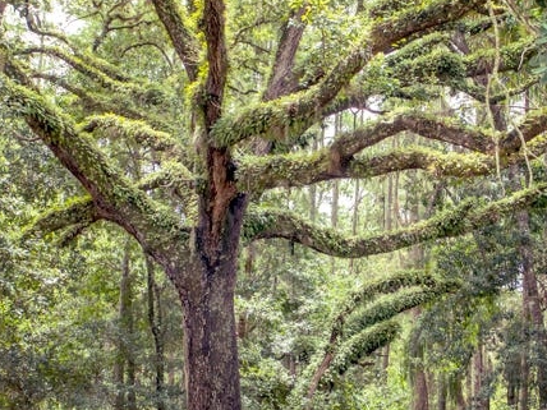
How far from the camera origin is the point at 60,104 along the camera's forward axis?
38.0 feet

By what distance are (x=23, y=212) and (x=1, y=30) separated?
2026 mm

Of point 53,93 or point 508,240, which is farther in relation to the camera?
point 508,240

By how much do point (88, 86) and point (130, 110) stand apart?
34.0 inches

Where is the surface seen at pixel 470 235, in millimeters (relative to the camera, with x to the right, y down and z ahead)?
(3415, 533, 14474)

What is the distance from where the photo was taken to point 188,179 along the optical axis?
9352mm

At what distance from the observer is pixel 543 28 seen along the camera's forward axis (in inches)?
128

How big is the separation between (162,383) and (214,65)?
6.31m

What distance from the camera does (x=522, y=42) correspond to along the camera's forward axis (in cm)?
799

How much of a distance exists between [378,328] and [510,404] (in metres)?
10.2

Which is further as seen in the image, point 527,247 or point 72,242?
point 527,247

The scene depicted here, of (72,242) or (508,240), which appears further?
(508,240)

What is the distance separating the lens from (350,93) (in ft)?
27.4

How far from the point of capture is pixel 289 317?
1403 cm

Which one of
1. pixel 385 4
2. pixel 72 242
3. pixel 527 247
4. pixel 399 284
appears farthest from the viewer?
pixel 527 247

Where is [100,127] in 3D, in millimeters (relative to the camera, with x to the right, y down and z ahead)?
(-2082, -935, 9943)

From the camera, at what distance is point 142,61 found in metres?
14.3

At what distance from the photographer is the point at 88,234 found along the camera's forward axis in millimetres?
14216

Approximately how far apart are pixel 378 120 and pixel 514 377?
10656mm

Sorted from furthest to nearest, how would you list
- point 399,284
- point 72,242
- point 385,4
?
point 399,284, point 72,242, point 385,4

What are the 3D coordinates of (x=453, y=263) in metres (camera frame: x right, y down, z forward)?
(3.03, 1.00, 14.11)

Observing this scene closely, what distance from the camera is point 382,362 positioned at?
67.5 feet

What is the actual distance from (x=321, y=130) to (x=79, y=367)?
580 cm
